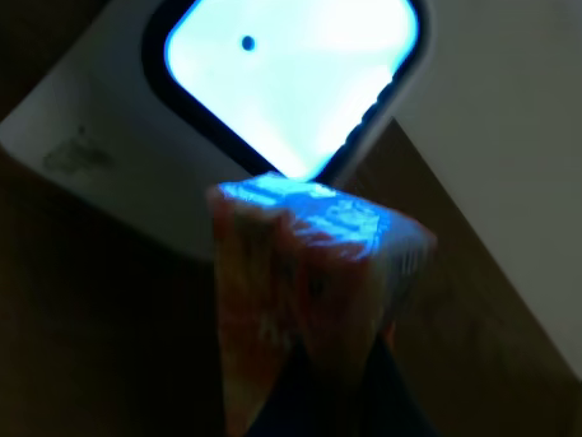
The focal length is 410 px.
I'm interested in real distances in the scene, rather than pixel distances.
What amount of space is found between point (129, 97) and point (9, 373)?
0.358 feet

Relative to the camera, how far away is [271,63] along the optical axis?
127 millimetres

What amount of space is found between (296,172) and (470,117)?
0.167 meters

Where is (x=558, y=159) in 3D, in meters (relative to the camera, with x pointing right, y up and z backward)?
(0.170, 0.037, -0.246)

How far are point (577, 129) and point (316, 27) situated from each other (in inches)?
7.05

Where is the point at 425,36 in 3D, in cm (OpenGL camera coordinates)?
(5.0, 6.8, -15.0)

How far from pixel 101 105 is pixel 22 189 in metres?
0.067

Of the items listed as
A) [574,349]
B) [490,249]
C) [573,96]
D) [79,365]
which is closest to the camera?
[79,365]

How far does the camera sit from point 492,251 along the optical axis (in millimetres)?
391

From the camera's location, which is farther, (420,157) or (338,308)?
(420,157)

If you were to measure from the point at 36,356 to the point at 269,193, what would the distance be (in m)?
0.116

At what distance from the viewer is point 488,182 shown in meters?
0.301

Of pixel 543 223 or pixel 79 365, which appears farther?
pixel 543 223

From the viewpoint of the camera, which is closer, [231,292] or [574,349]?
[231,292]

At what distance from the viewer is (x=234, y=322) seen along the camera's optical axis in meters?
0.105

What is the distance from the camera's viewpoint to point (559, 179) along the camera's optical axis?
26.0 cm

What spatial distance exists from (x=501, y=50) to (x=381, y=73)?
0.325ft

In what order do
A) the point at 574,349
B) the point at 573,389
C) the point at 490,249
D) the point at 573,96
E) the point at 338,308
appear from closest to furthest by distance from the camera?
the point at 338,308 < the point at 573,96 < the point at 490,249 < the point at 574,349 < the point at 573,389

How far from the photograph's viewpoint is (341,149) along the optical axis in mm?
145

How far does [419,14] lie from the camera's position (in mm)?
146

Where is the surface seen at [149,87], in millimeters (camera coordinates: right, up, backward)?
(-36, 33, -110)

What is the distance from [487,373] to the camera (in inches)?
15.85

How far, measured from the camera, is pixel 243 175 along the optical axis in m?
0.130
